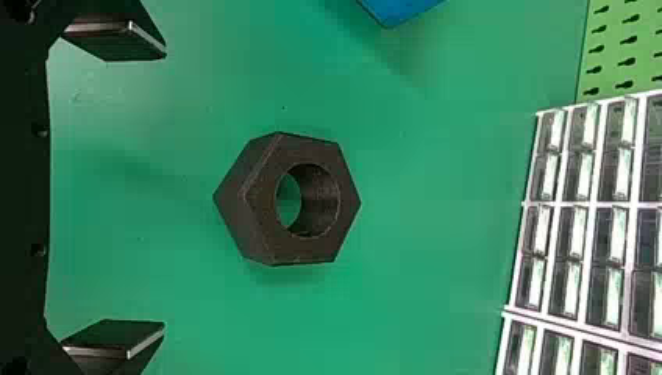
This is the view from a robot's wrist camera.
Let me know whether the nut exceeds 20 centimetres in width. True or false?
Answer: false
